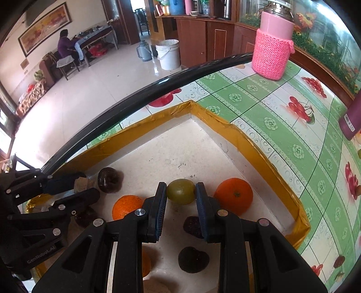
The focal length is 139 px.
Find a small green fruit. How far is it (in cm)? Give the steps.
Pixel: (180, 191)
Edge pixels: (180, 178), (180, 205)
Apparent span = 205 − 178 = 27 px
True span ≈ 2.4 cm
Distance = focal length × true span ÷ apparent span = 139 × 2.4 ÷ 27 = 12.4 cm
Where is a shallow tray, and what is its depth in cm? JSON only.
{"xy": [246, 145], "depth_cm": 10.8}
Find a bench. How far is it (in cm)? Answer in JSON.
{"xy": [282, 126], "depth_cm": 15.9}
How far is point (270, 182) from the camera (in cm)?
9.7
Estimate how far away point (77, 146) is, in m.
0.167
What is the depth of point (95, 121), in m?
0.182
